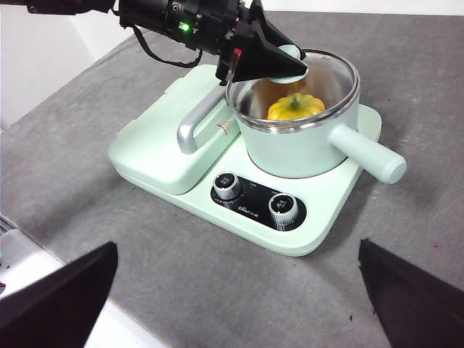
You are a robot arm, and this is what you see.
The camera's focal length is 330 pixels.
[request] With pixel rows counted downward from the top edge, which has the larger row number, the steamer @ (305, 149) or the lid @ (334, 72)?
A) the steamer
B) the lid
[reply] A)
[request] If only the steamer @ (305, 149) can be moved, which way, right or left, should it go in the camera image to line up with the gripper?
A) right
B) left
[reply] B)
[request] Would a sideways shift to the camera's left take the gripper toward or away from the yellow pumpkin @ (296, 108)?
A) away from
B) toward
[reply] A)
